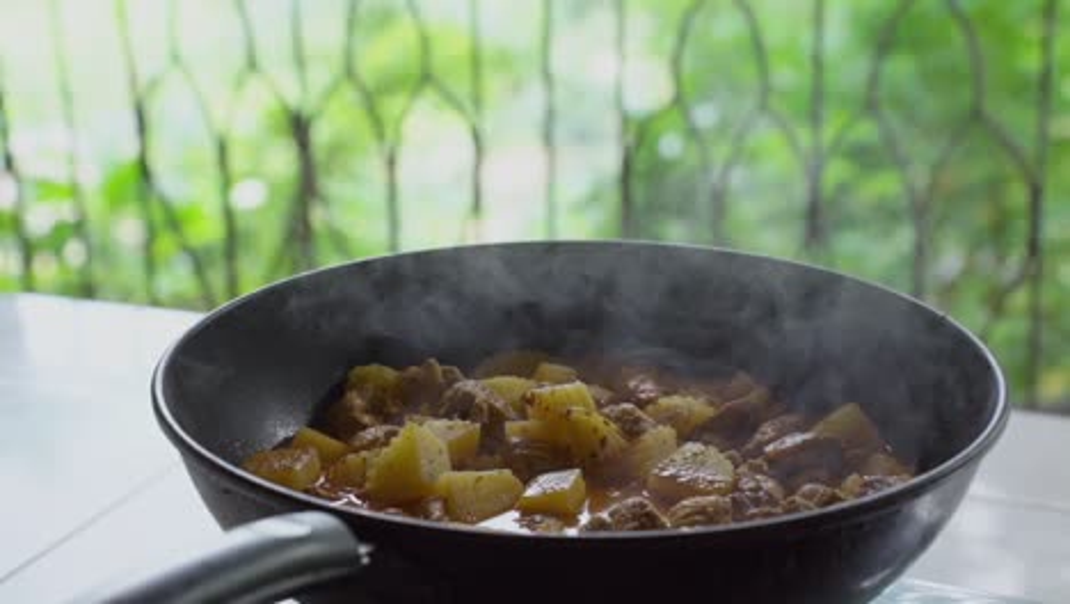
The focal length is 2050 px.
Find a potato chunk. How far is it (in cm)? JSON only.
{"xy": [691, 472], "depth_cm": 71.5}
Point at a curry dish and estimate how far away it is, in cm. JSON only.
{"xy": [575, 447], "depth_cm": 73.3}
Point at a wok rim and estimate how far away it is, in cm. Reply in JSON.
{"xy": [611, 536], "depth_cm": 56.9}
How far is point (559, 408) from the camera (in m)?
0.738
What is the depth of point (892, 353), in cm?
76.0
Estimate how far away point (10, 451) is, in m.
0.934
